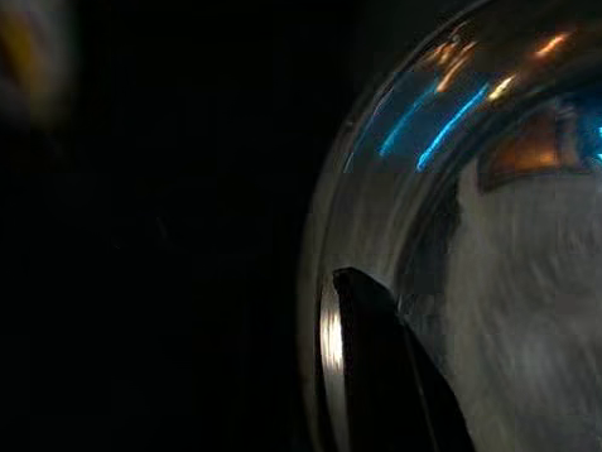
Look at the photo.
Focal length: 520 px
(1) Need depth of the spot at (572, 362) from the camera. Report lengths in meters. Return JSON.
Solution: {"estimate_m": 0.127}
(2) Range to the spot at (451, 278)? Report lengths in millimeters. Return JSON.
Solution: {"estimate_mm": 135}
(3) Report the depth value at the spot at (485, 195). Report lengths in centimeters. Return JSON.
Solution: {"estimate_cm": 14.2}
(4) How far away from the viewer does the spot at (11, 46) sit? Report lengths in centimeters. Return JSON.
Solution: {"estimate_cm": 28.7}
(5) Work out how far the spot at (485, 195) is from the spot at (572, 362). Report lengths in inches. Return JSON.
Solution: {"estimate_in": 1.9}
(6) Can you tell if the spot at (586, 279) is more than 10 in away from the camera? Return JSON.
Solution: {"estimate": false}
